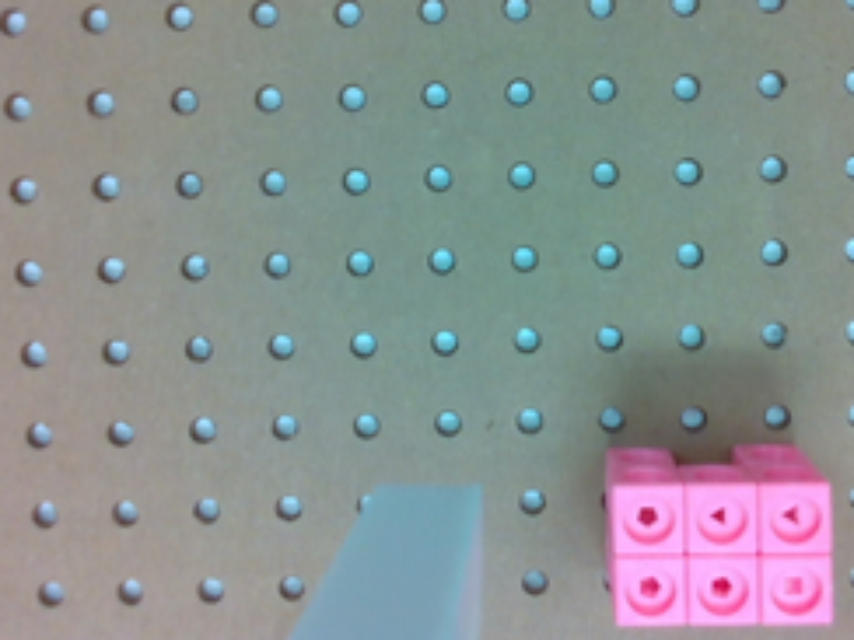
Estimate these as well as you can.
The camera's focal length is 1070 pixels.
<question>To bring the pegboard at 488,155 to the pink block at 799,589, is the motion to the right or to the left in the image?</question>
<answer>right</answer>
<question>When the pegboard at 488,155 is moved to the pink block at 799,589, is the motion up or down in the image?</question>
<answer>down</answer>
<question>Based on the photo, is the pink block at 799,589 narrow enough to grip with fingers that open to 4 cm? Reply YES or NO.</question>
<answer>YES</answer>
